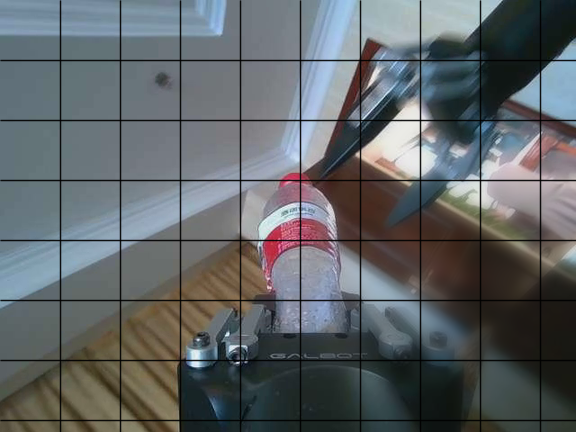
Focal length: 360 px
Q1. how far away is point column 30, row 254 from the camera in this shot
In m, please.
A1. 1.49 meters

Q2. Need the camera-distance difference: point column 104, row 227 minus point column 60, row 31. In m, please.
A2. 0.63 meters

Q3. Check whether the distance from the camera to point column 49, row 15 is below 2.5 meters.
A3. yes

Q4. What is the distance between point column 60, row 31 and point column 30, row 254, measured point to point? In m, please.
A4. 0.92 meters

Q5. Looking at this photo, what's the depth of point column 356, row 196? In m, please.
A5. 2.10 meters

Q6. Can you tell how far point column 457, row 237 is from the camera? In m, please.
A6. 1.86 meters

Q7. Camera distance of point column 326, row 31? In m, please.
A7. 1.95 meters

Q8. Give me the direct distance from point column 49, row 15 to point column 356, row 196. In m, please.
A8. 1.60 meters

